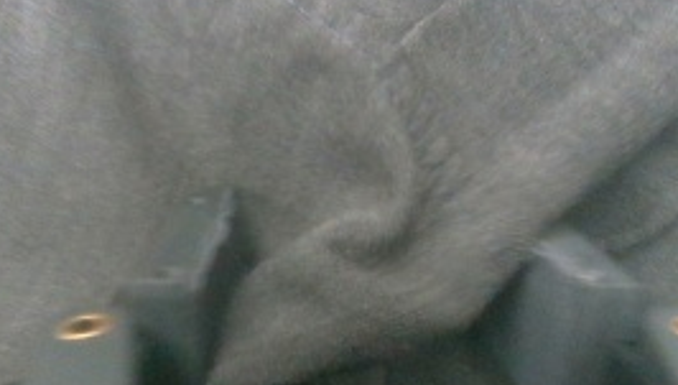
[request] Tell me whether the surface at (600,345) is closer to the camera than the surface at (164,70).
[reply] yes
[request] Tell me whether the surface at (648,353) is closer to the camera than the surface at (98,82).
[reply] yes
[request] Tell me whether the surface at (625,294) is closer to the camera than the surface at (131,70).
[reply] yes
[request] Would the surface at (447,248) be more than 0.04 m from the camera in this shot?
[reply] yes
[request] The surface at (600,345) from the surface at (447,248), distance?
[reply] 0.025 m
